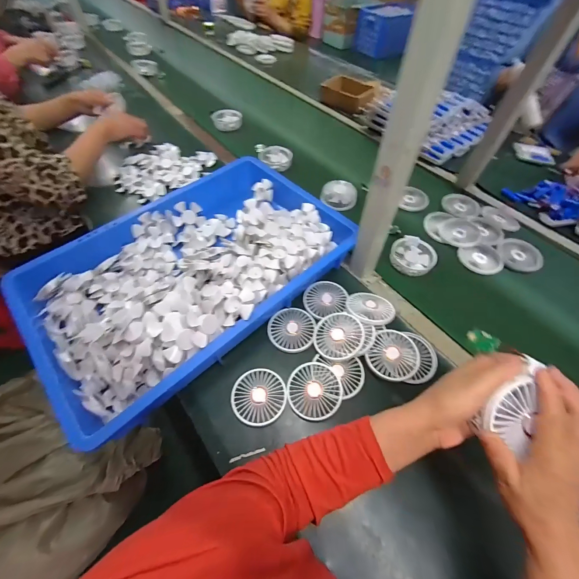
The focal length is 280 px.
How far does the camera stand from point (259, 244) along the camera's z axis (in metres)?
0.559

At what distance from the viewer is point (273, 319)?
53.6cm

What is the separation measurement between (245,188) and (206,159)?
168mm

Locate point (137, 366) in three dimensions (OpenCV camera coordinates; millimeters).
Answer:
(-223, 112, 413)

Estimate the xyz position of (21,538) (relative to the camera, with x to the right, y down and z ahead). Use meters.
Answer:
(-0.659, 0.612, 0.695)

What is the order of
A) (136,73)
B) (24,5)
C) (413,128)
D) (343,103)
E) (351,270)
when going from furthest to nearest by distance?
1. (24,5)
2. (136,73)
3. (343,103)
4. (351,270)
5. (413,128)

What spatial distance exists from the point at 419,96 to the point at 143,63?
1240 millimetres

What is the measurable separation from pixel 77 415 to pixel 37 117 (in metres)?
0.829

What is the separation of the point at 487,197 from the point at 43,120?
1.226m

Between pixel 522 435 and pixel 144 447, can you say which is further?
pixel 144 447

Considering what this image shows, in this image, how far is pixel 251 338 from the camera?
0.523 m

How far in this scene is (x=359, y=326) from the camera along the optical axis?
491mm

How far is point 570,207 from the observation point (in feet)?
2.153

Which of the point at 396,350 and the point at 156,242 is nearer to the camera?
the point at 396,350

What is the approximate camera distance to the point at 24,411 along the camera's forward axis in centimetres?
84.3

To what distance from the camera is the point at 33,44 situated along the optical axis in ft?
3.141

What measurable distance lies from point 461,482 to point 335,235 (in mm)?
462

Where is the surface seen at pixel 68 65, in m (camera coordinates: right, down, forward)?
(-0.913, -0.925, 1.170)

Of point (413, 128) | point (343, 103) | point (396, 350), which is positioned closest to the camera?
point (413, 128)

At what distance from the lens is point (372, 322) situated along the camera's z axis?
50.1 centimetres

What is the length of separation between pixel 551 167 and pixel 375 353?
0.796 metres

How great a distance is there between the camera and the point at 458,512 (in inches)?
14.89

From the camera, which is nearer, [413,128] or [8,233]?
[413,128]
